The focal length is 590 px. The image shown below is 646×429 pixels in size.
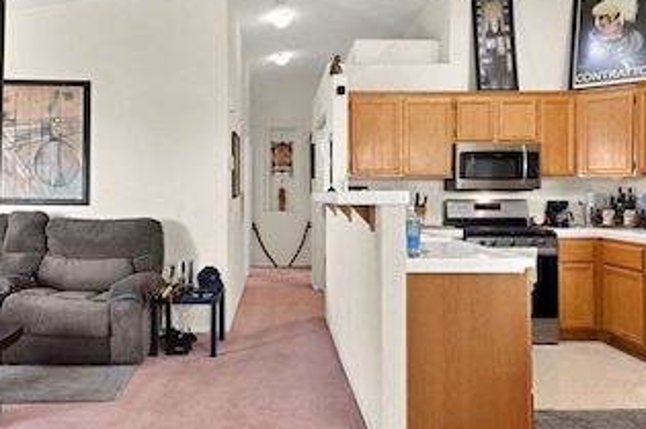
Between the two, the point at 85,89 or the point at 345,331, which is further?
the point at 85,89

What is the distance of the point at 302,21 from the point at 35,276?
3841mm

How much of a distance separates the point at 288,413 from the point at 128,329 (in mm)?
1371

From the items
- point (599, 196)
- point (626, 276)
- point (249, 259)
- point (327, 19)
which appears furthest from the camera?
point (249, 259)

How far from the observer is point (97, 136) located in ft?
15.3

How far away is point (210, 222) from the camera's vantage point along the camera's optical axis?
472 centimetres

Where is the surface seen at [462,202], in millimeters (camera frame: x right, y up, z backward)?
(1221, 118, -5408)

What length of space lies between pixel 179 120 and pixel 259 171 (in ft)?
15.0

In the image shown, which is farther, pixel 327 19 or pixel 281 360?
pixel 327 19

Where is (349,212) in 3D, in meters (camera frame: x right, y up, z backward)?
(0.15, 0.02, -3.60)

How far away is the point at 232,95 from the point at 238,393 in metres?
2.77

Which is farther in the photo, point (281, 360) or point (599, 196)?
point (599, 196)

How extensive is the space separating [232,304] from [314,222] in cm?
288

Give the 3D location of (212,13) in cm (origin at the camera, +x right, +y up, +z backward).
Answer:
(-91, 163, -468)

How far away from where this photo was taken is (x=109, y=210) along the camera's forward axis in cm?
469

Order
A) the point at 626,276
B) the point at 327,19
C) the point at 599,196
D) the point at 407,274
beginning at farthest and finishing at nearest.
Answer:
the point at 327,19 > the point at 599,196 > the point at 626,276 > the point at 407,274

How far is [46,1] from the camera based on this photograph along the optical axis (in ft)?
14.8

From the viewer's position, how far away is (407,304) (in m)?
2.77

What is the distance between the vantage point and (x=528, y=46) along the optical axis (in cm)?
533

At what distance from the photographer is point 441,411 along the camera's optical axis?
277cm

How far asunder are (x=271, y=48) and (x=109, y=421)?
5.59 meters

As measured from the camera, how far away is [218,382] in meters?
3.63

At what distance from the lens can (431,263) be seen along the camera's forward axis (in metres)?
2.78
